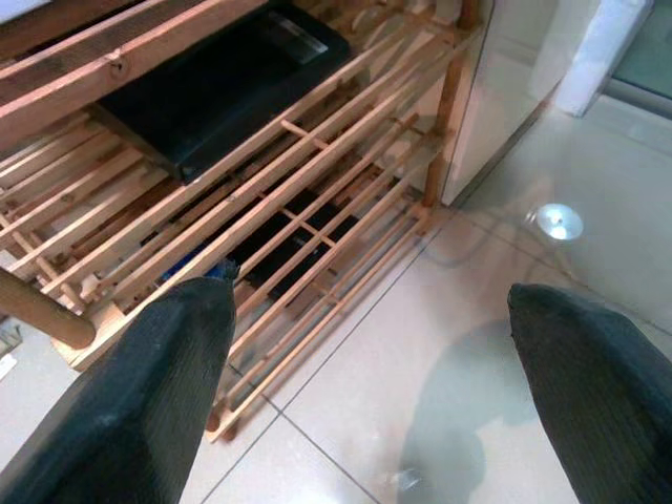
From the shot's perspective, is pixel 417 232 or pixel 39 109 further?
pixel 417 232

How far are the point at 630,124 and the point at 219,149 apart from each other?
109.8 cm

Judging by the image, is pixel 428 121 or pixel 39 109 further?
pixel 428 121

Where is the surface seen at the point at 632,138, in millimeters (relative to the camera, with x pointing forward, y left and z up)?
(1039, -719, 285)

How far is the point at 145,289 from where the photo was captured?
38.2cm

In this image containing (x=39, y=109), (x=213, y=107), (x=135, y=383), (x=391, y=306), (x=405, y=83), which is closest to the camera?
(x=135, y=383)

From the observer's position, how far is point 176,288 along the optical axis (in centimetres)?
8.5

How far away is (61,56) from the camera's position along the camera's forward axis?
8.85 inches

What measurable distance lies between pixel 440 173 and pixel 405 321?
30.8 cm

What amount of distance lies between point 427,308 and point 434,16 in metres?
0.521

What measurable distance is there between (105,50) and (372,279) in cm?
70.3

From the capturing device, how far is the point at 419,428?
2.458 feet

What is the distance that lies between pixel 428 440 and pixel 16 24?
755mm

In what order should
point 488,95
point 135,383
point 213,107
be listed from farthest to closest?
point 488,95, point 213,107, point 135,383

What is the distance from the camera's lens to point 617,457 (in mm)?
64

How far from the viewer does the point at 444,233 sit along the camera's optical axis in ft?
3.056

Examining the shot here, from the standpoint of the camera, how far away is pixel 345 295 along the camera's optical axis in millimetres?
844

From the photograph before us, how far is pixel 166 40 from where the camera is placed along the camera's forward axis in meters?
0.245

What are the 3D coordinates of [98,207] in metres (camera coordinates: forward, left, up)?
(0.411, 0.234, 0.045)

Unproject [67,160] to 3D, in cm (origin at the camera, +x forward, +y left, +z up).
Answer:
(46.2, 29.7, 10.2)

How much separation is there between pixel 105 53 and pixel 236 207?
0.556ft

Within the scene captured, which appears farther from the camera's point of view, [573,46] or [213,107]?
[573,46]

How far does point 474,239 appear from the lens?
3.021ft
